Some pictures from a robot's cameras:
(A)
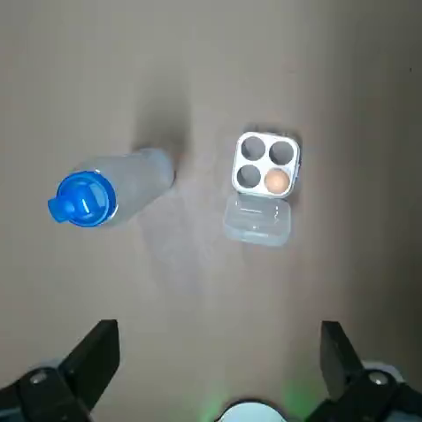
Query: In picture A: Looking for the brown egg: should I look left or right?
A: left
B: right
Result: B: right
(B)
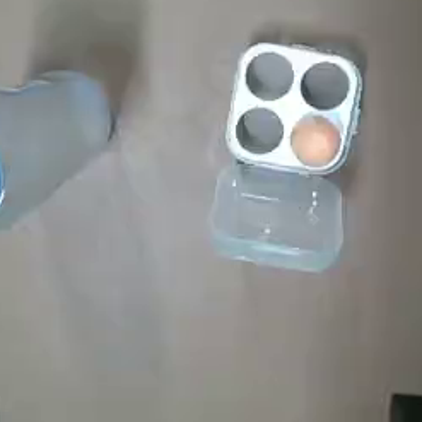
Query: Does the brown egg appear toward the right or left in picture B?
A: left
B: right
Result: B: right
